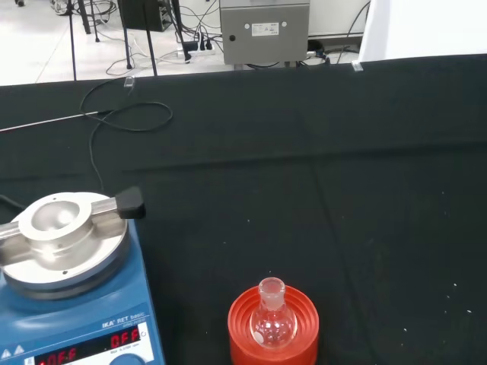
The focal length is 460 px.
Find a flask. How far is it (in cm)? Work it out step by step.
Pixel: (272, 318)
Edges: (273, 277), (273, 347)
Apparent span = 347 - 277 = 70 px
True span ≈ 7.0 cm
Distance = focal length × true span / apparent span = 460 × 7.0 / 70 = 46.0 cm
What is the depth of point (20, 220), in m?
0.516
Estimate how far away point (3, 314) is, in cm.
48.9
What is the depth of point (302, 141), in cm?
81.6
